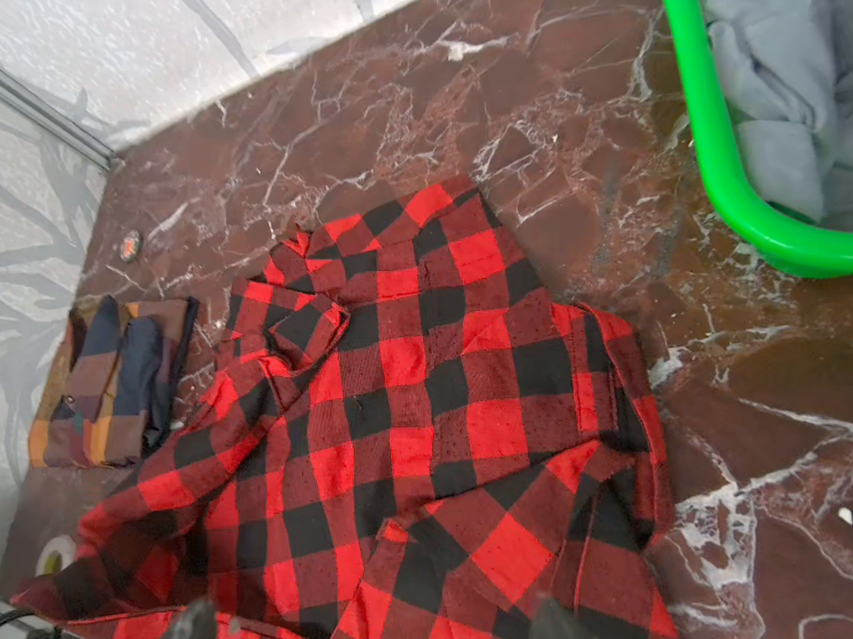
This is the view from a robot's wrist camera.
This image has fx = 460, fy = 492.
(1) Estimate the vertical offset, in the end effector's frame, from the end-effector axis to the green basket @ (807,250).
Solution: 3.5cm up
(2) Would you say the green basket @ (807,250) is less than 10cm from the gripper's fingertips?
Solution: No
